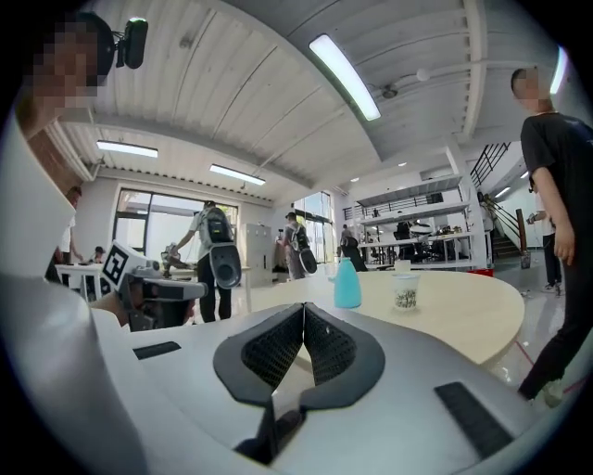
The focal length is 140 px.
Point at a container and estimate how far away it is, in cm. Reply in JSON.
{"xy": [348, 284], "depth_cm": 37.8}
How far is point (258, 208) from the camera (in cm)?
477.6
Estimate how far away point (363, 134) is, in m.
1.834
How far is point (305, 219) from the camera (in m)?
5.786
